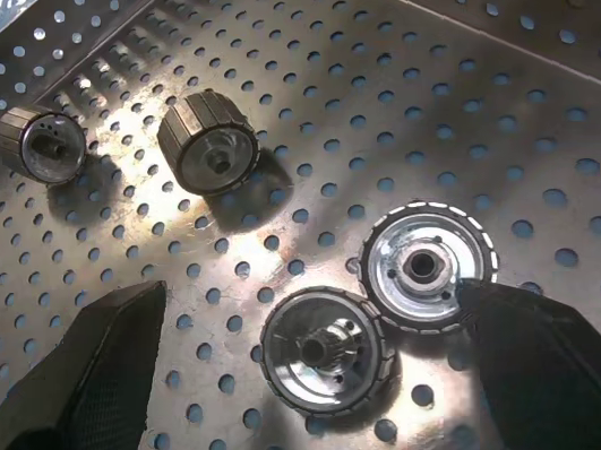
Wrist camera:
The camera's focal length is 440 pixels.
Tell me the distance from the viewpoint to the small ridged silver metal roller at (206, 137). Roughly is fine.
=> 6 in.
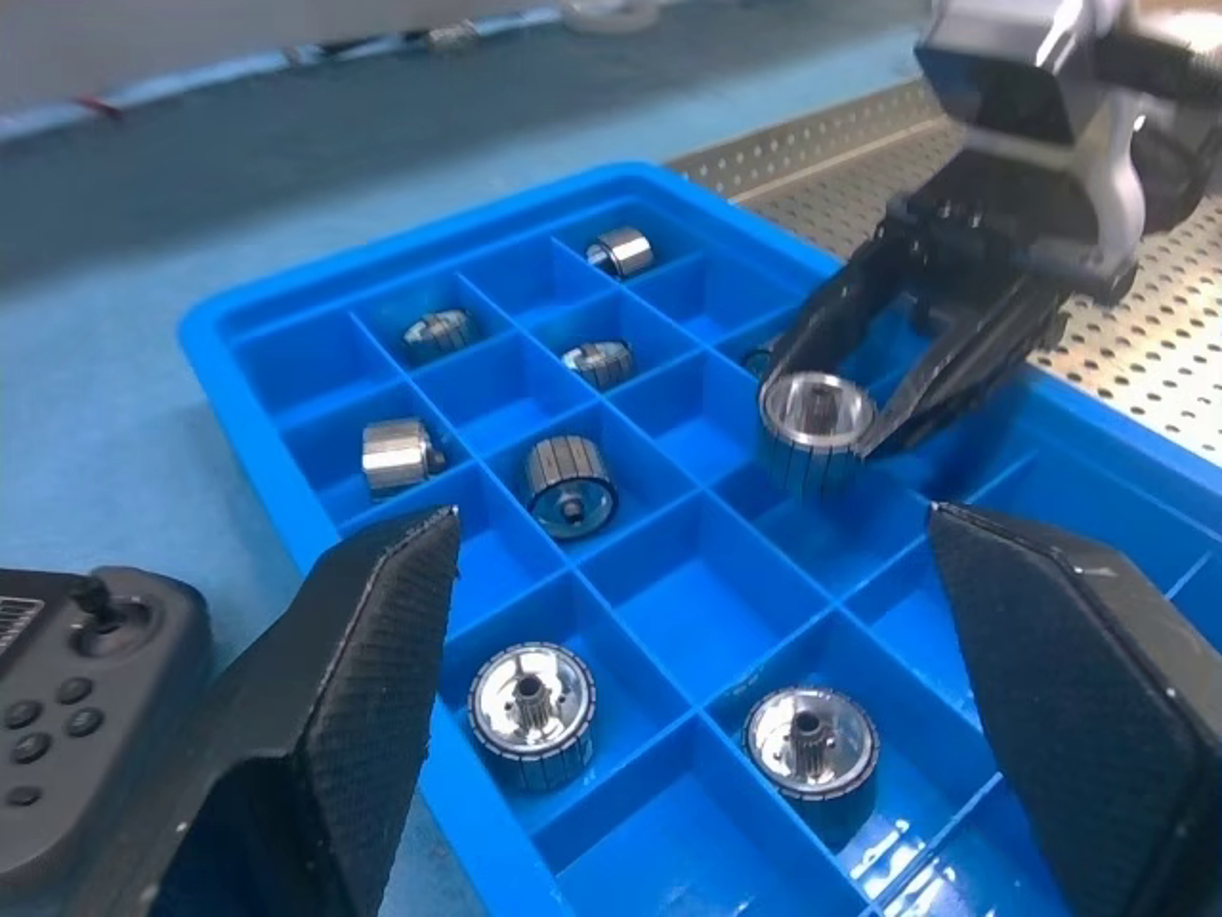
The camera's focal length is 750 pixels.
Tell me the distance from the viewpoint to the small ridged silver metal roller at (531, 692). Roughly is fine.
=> 8 in.
